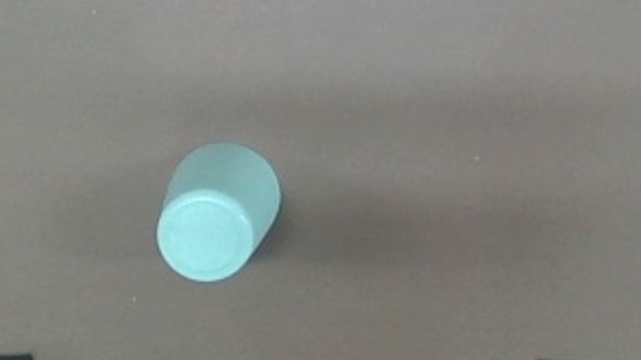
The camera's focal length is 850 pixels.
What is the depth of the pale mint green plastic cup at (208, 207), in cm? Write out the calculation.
True span ≈ 6.3 cm
Edges: (171, 186), (262, 238)
Apparent span = √((262 - 171)² + (238 - 186)²) = 105 px
Distance = focal length · true span / apparent span = 850 · 6.3 / 105 = 51.0 cm
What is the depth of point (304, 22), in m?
0.556
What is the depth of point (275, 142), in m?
0.568
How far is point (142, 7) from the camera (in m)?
0.555
